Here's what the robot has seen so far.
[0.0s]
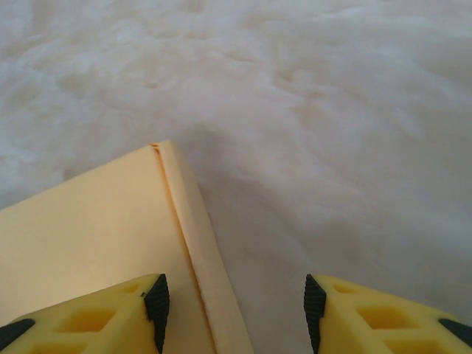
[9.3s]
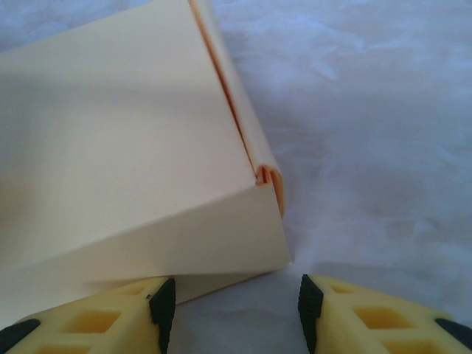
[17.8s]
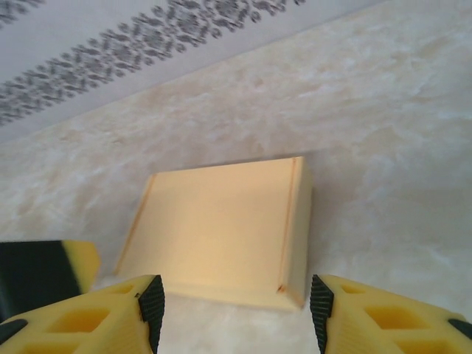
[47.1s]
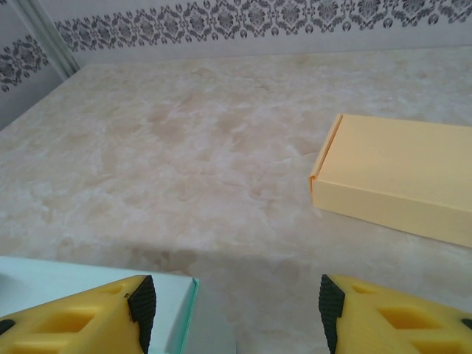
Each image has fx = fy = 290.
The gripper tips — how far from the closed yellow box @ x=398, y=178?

about 21 cm

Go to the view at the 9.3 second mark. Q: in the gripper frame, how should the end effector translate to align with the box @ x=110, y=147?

left by 4 cm; up by 4 cm

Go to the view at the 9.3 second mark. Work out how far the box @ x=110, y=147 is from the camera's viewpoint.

about 9 cm

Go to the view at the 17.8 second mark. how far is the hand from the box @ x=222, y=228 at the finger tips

about 12 cm

